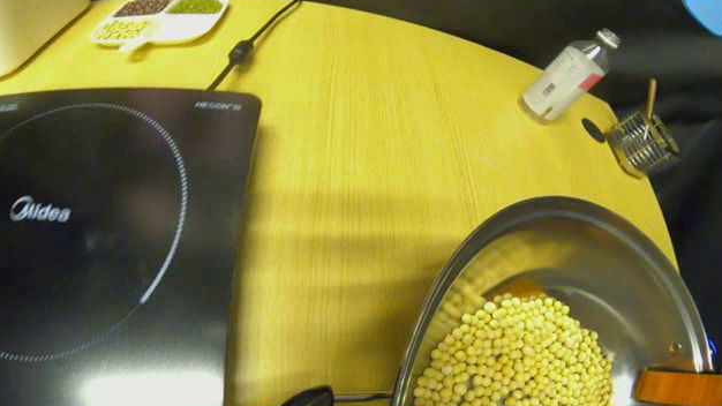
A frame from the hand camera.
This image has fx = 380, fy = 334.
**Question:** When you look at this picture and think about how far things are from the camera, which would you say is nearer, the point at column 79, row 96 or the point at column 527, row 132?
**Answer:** The point at column 79, row 96

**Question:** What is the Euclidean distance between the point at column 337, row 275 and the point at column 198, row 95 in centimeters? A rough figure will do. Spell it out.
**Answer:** Nineteen centimetres

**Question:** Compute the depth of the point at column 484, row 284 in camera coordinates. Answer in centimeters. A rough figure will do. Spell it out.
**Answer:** Twenty-one centimetres

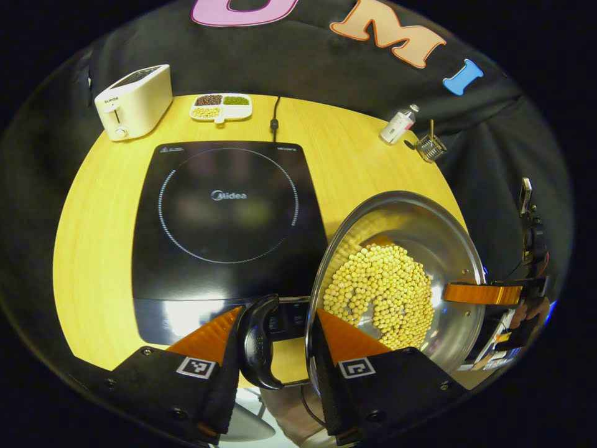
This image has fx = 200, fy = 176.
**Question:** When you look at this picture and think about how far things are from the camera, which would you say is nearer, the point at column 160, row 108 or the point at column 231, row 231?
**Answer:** The point at column 231, row 231

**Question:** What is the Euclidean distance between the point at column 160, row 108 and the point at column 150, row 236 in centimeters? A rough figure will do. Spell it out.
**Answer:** Thirty-seven centimetres

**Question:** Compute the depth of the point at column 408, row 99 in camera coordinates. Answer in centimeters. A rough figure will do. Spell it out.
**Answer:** Fifty-four centimetres

